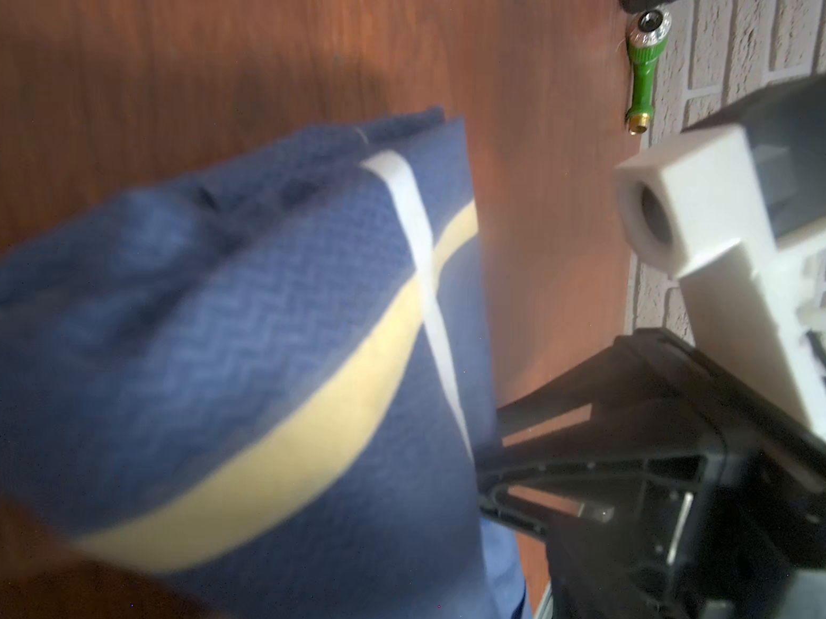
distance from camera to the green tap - 34.7 cm
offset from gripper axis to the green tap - Right: 19.0 cm / up: 16.8 cm
